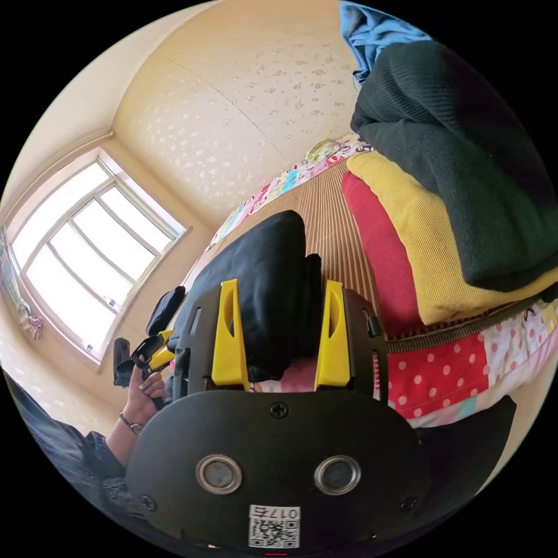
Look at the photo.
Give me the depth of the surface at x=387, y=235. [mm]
139 millimetres.
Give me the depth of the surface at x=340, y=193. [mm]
414 millimetres.
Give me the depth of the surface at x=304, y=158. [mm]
1225 millimetres.
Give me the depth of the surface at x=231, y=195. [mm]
1653 millimetres.
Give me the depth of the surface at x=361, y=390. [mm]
53 millimetres.
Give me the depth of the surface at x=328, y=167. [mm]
746 millimetres.
